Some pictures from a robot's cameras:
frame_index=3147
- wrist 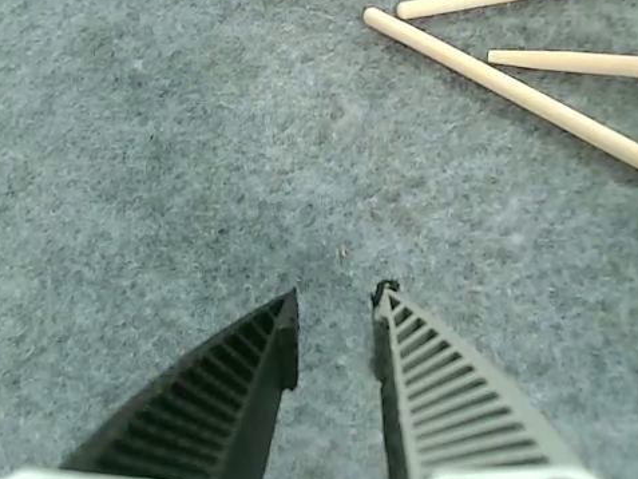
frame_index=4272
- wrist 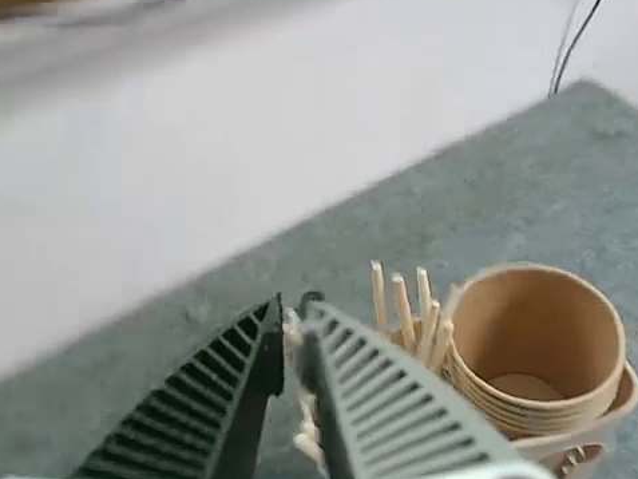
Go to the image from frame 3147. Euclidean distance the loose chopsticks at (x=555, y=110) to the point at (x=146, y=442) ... 134 mm
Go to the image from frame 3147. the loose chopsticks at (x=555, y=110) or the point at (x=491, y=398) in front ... the point at (x=491, y=398)
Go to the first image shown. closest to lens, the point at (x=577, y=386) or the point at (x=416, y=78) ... the point at (x=577, y=386)
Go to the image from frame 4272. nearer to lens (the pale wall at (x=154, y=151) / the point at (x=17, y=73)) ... the point at (x=17, y=73)
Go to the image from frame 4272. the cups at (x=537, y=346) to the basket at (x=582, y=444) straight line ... 60 mm
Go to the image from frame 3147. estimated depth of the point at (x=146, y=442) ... 89 mm
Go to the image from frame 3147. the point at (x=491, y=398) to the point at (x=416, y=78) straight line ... 113 mm
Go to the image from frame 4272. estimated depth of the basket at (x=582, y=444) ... 282 mm
